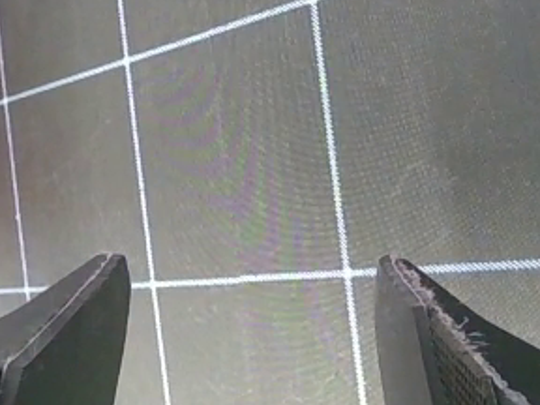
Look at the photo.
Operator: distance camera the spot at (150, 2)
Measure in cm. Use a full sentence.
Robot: From where the picture was taken, the spot at (150, 2) is about 33.9 centimetres away.
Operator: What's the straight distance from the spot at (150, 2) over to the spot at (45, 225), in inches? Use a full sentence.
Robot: The spot at (45, 225) lies at a distance from the spot at (150, 2) of about 5.5 inches.
